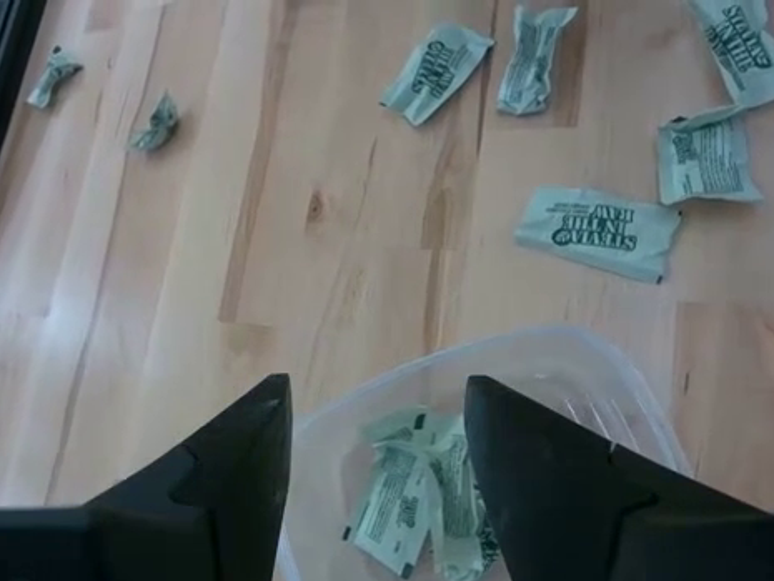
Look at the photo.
Set the gripper width for the green packet @ <446, 57>: how wide is it? Round it. -> Approximately 3cm.
How much length does the green packet @ <446, 57> have? Round it. -> That's around 6cm.
How far from the camera would you say the green packet @ <446, 57> is? Round it. -> Estimated at 28cm.
